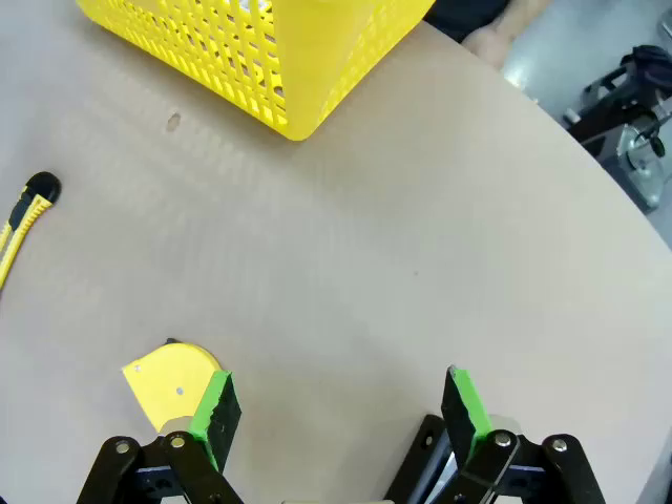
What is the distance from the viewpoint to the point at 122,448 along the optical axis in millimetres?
81

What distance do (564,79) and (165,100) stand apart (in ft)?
6.79

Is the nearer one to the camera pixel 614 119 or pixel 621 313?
pixel 621 313

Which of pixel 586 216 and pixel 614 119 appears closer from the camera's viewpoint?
pixel 586 216

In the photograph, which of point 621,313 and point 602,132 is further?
point 602,132

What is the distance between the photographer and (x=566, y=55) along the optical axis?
1.66 metres

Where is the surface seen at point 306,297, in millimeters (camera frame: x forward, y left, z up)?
(256, 21, -26)

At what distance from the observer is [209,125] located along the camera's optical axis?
0.888 feet

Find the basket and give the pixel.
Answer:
(264, 54)

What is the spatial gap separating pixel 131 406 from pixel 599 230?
422 mm

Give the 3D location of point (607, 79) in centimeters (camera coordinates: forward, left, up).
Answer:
(141.1, -135.6, 90.3)

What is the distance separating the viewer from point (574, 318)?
283mm

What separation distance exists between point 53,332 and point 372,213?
0.26 meters

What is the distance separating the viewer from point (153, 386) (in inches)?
8.28

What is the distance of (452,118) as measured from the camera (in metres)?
0.30

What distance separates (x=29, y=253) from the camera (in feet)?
0.76

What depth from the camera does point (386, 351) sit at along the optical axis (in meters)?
0.26

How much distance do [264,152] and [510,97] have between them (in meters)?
0.24
